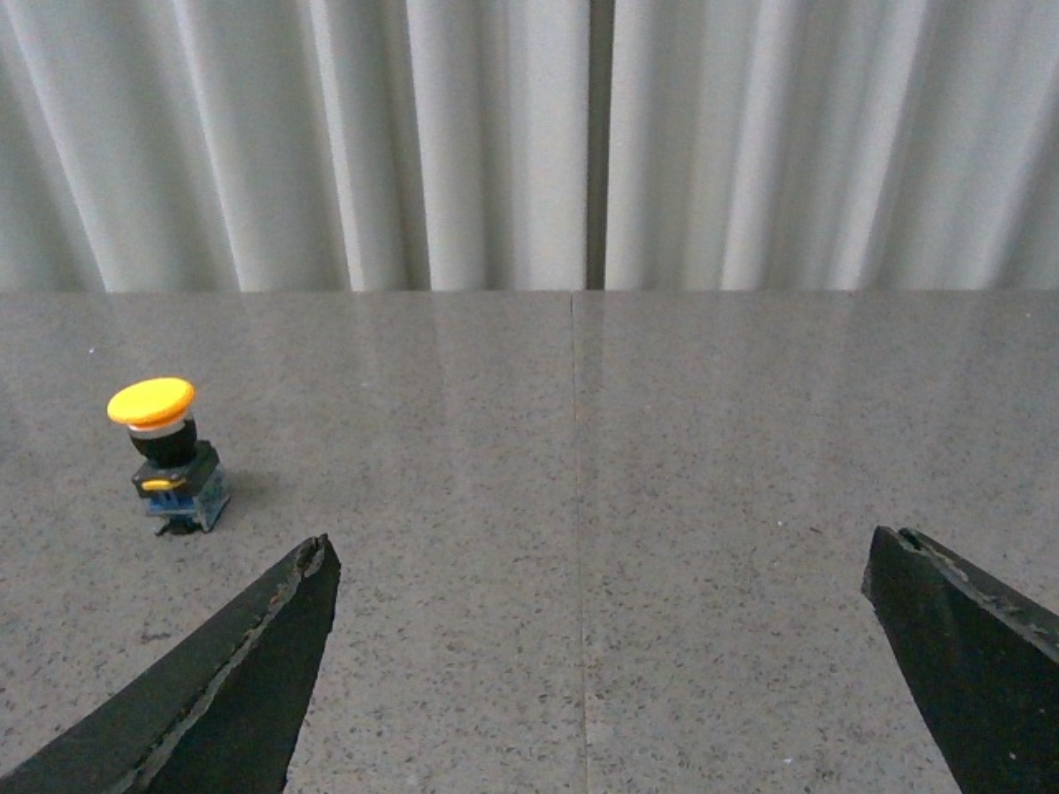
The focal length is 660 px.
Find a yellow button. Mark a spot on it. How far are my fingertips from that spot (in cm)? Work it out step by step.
Where the fingertips would meet: at (581, 552), depth ≈ 10.0 cm
Yellow button: at (156, 401), depth ≈ 32.2 cm
Forward = object depth - fingertip depth = 32.2 - 10.0 = 22.2 cm
Right of the fingertips ≈ -19.2 cm
Down from the fingertips ≈ -2.4 cm
Total distance = sqrt(forward^2 + right^2 + down^2) = sqrt(22.2^2 + (-19.2)^2 + (-2.4)^2) = 29.4 cm
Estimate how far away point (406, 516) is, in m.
0.36
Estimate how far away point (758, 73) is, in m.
0.58
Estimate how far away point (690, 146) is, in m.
0.63
